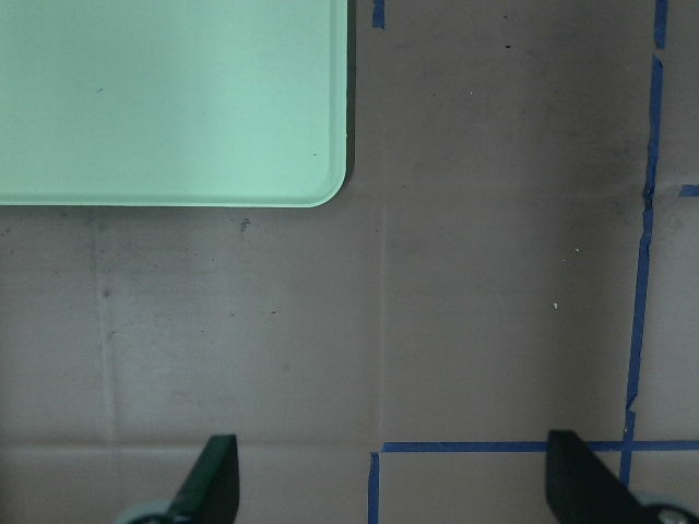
> How far is the point at x=98, y=325 from me, looking through this camera? Measure in mm. Answer in a sentence.
The depth is 450mm.
> Let me check the distance from the point at x=15, y=40 to the point at x=98, y=325. Measure in mm. Tell me briefly.
approx 246mm
> camera to the point at x=630, y=147 distance pls
Measure in mm. Tell me briefly.
Roughly 434mm from the viewpoint.
> Determine whether the point at x=15, y=40 or the point at x=60, y=509 is closer to the camera. Answer in a sentence.
The point at x=15, y=40 is closer.
